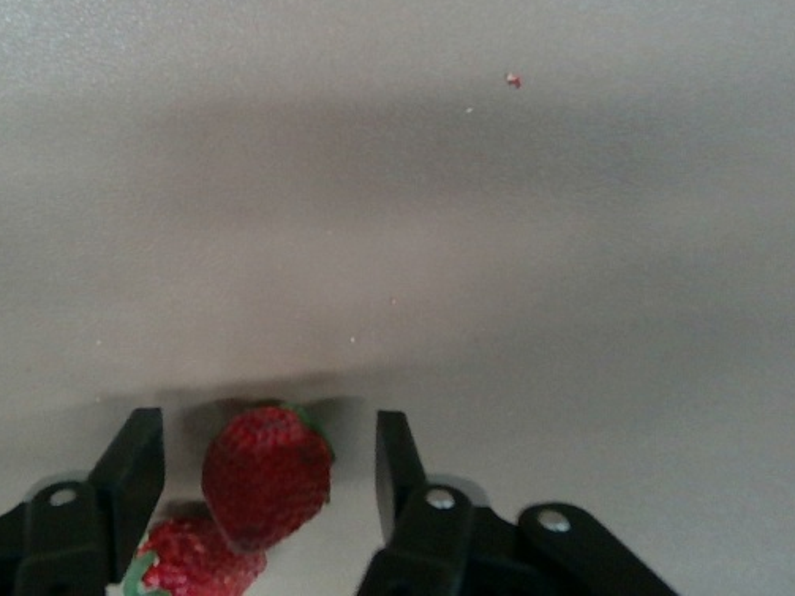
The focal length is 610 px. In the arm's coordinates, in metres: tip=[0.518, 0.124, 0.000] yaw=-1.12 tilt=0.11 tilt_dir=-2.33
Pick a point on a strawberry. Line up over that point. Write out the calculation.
Strawberry: pixel (266, 478)
Spot straight below the gripper: (273, 441)
Error right in the picture ≈ -0.002 m
Error up in the picture ≈ 0.003 m
Picture right, in the arm's axes = (cos(yaw), sin(yaw)) = (cos(-1.12), sin(-1.12)) = (0.436, -0.900)
Picture up, in the arm's axes = (-sin(yaw), cos(yaw)) = (0.900, 0.436)
Move = error right × picture right + error up × picture up = -0.002 × (0.436, -0.900) + 0.003 × (0.900, 0.436) = (0.002, 0.003) m
Target = tip + move = (0.518, 0.124) + (0.002, 0.003) = (0.520, 0.127) m
Distance to move = √(0.002² + 0.003²) = 0.004 m
Lined up before the move (within 0.02 m)? 0.004 < 0.02, so yes
